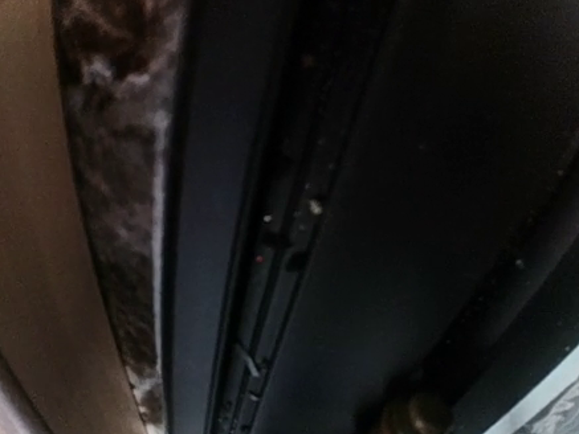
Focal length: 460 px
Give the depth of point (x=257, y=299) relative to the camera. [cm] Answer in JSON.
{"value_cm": 6.3}
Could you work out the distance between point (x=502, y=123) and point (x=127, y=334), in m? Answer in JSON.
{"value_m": 0.066}
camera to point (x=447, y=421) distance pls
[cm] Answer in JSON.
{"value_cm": 6.3}
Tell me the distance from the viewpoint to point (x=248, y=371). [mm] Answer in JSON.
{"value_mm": 75}
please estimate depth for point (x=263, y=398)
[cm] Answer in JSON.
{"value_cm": 7.7}
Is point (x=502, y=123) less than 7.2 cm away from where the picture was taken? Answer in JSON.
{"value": true}
